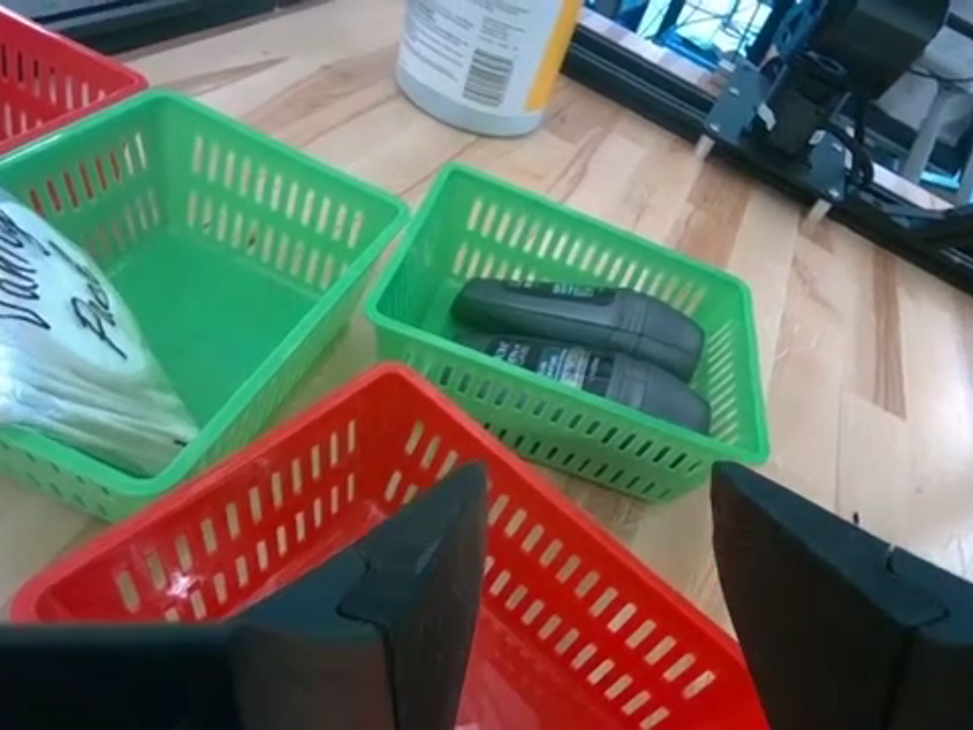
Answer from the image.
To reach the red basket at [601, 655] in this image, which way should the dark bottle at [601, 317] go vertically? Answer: down
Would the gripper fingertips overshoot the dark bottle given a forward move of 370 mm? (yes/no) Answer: Yes.
